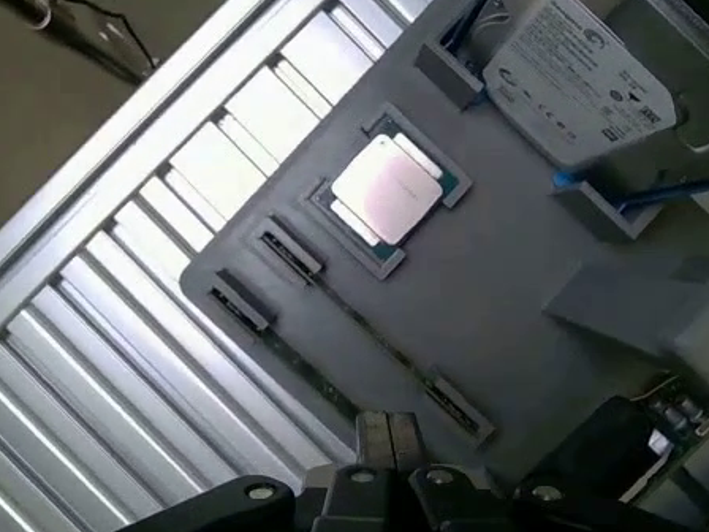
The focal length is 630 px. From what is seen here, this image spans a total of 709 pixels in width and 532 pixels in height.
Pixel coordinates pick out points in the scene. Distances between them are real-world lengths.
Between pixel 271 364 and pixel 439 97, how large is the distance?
15.6cm

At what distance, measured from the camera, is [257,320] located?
0.938ft

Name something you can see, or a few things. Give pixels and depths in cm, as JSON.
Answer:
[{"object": "ram", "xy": [309, 368], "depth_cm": 31.0}]

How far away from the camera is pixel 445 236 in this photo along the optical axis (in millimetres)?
307

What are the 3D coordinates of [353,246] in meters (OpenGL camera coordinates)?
(0.000, 0.009, -0.297)

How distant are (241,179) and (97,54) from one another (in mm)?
374

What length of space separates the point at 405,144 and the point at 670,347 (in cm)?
15.4

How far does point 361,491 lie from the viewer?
4.19 inches

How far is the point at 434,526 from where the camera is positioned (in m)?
0.09

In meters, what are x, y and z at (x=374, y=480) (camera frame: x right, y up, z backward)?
(0.003, -0.038, -0.112)

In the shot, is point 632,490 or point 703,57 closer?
point 703,57

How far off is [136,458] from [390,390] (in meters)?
0.14

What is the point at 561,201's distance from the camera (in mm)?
305

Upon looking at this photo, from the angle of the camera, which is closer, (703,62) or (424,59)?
(703,62)

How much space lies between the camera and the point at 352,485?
0.11 m

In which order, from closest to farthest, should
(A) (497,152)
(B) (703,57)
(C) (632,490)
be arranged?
(B) (703,57), (C) (632,490), (A) (497,152)

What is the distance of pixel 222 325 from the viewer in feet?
1.02

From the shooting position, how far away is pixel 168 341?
0.32m
